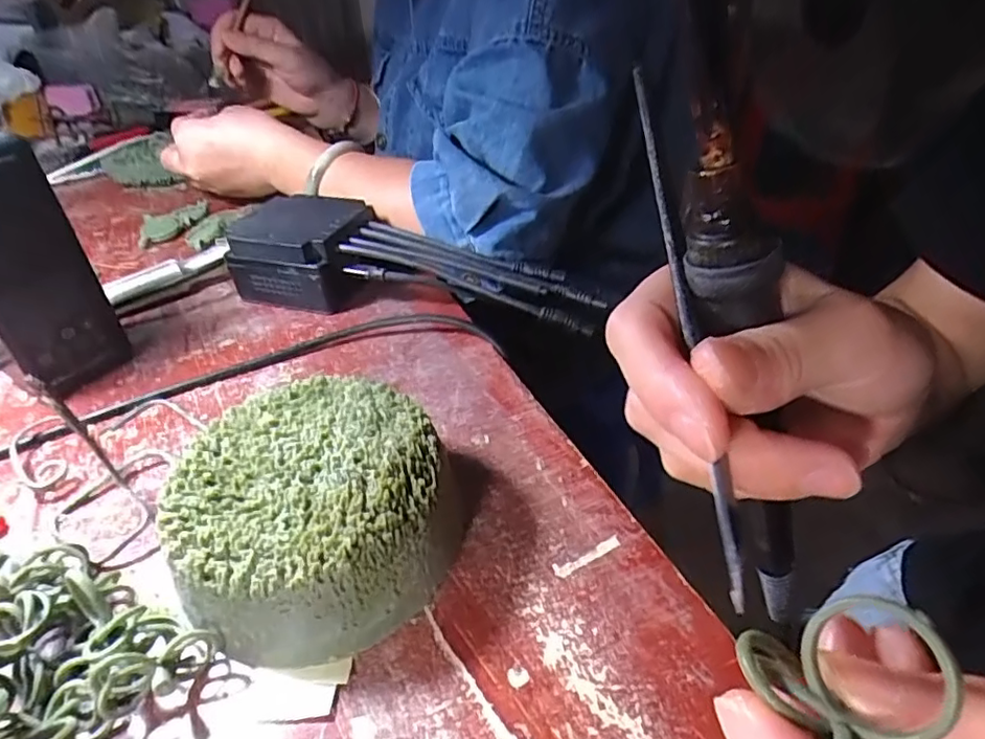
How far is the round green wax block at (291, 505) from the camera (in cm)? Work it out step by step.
Endpoints: (156, 520), (463, 520)
Physical size ≈ 11.8 cm
Apparent size = 463 - 156 = 307 px
Focal length ≈ 600 px
Depth = focal length × physical size / apparent size = 600 × 11.8 / 307 = 23.1 cm
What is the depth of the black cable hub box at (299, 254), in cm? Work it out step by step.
Endpoints: (233, 221), (372, 220)
Physical size ≈ 9.3 cm
Apparent size = √((372 - 233)² + (221 - 220)²) = 139 px
Depth = focal length × physical size / apparent size = 600 × 9.3 / 139 = 40.1 cm
